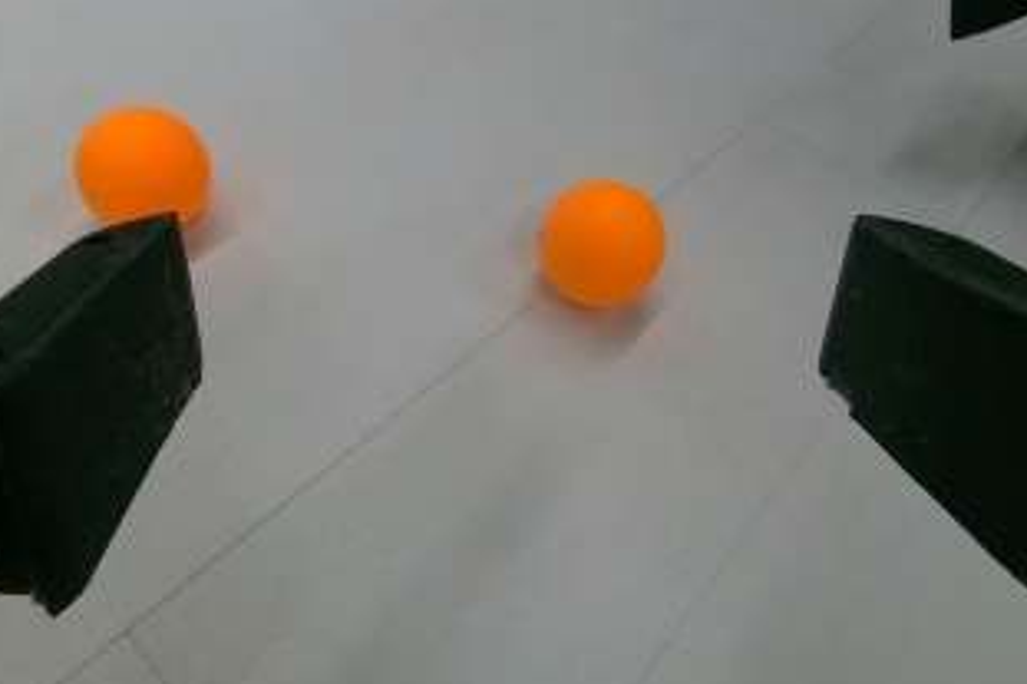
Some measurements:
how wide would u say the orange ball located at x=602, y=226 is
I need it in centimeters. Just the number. 3.8
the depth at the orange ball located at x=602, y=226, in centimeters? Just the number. 21.2
